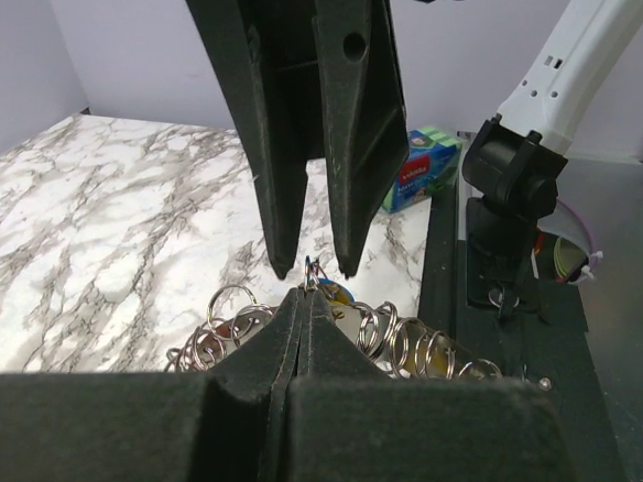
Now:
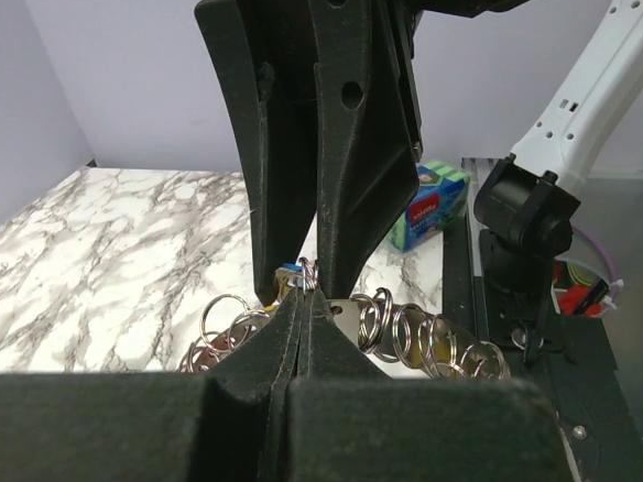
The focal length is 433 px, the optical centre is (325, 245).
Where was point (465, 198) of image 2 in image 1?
[456, 165]
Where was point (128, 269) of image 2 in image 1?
[114, 210]
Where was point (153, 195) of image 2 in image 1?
[145, 144]
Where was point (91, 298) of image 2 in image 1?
[75, 234]
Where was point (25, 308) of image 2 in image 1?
[7, 239]
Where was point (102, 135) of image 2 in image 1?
[98, 83]
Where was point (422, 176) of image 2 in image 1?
[415, 139]
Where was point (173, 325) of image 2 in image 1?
[155, 264]
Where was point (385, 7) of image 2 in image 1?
moved
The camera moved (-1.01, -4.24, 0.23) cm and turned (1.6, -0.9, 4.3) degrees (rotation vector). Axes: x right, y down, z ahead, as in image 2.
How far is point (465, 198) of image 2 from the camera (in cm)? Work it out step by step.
Same point in image 1: (456, 165)
Lens distortion: small
With the camera's turn undone = (456, 165) rotated by (-1.6, 0.9, -4.3) degrees = (457, 167)
Shift in y = 167 - 198 = -31 px
Pixels from centre = 167 - 245 = -78 px
Depth = (focal length · move down - pixels from centre · move ahead) / shift = (433 · (-4.24) - (-78) · 0.23) / (-31) = (-1835.92 - (-17.94)) / (-31) = -1817.98 / (-31) = 58.6 cm
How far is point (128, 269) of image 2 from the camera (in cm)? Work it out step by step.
Same point in image 1: (114, 210)
Lens distortion: small
With the camera's turn undone = (114, 210) rotated by (-1.6, 0.9, -4.3) degrees = (121, 238)
Shift in y = 238 - 269 = -31 px
Pixels from centre = 238 - 245 = -7 px
Depth = (focal length · move down - pixels from centre · move ahead) / shift = (433 · (-4.24) - (-7) · 0.23) / (-31) = (-1835.92 - (-1.61)) / (-31) = -1834.31 / (-31) = 59.2 cm
